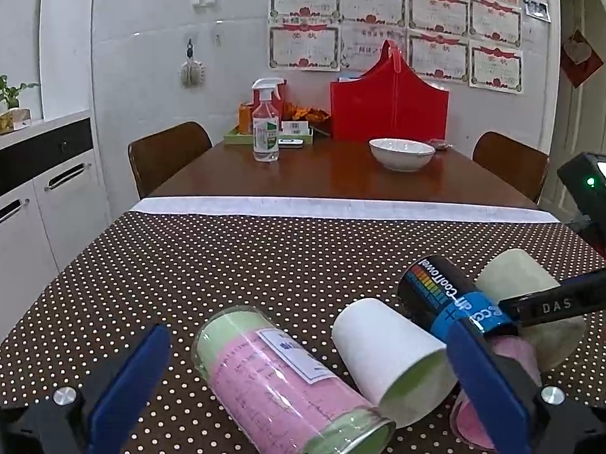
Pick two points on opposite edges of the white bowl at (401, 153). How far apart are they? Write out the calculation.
Real size: about 15.1 cm
Edge pixels: (370, 151), (430, 159)
Size in pixels = sqrt((430 - 370)^2 + (159 - 151)^2) = 61 px
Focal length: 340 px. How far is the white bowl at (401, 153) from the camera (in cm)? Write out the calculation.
Depth = focal length * real size / size in pixels = 340 * 15.1 / 61 = 84.2 cm
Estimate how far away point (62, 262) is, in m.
1.143
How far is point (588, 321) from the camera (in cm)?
28.6
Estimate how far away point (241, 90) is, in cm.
127.0
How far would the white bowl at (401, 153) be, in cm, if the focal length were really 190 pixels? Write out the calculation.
Depth = focal length * real size / size in pixels = 190 * 15.1 / 61 = 47.0 cm
